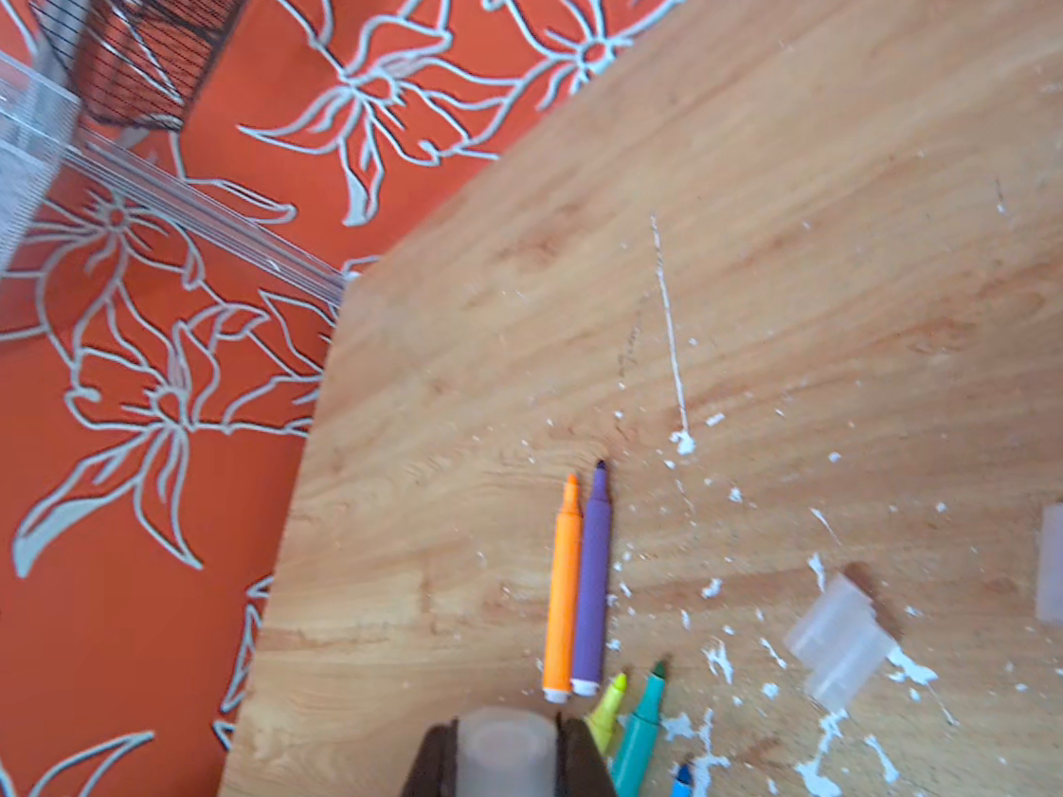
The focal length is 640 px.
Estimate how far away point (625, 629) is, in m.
0.34
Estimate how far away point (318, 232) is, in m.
0.87
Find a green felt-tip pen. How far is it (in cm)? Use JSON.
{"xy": [639, 733], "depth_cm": 30.4}
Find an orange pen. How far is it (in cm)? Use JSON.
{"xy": [563, 588], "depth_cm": 37.1}
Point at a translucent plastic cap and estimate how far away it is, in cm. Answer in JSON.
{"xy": [841, 643], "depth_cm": 26.1}
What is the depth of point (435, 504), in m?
0.53
